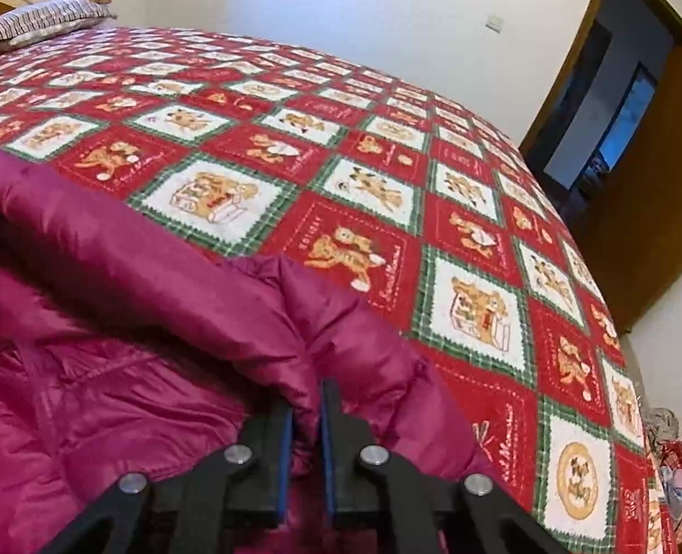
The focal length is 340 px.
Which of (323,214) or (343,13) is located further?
(343,13)

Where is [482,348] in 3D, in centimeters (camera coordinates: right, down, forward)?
(8.7, 4.2, 19.2)

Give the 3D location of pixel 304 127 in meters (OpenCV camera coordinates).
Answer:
(-0.036, -0.165, 0.346)

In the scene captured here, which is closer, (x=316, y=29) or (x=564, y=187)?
(x=316, y=29)

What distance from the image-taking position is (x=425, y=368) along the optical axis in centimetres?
13.4

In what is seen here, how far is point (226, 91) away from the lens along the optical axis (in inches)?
14.93

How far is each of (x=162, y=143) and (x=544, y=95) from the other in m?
2.044

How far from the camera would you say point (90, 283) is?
0.357ft

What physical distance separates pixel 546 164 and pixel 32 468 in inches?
162.90

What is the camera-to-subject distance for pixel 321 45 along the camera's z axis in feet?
5.043

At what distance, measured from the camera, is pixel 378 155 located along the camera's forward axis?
0.348 meters

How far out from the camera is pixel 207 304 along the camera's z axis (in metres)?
0.111

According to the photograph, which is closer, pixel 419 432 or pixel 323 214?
pixel 419 432

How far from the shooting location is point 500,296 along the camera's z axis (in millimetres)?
236

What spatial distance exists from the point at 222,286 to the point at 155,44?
0.806m

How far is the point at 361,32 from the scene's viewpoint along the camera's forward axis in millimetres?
1467

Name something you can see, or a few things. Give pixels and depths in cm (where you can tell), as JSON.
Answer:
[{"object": "magenta puffer jacket", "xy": [53, 369], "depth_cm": 9.1}, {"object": "brown door", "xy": [668, 186]}, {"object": "striped pillow", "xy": [36, 20]}]

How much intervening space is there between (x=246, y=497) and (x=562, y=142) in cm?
412.5
